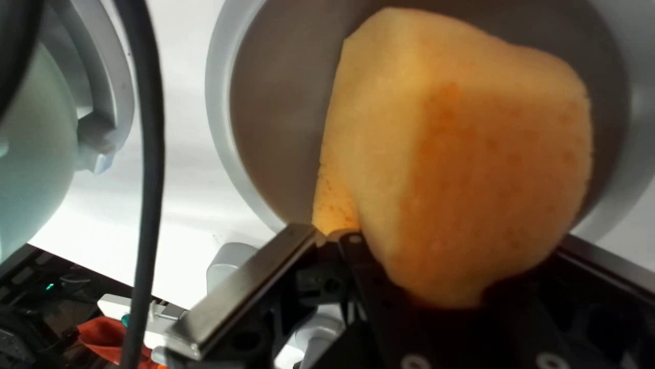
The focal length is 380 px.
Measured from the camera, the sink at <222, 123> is 16.8 cm away.
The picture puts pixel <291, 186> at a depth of 18.6 cm.
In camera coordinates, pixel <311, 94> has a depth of 15.9 cm.
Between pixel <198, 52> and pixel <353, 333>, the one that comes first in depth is pixel <353, 333>.
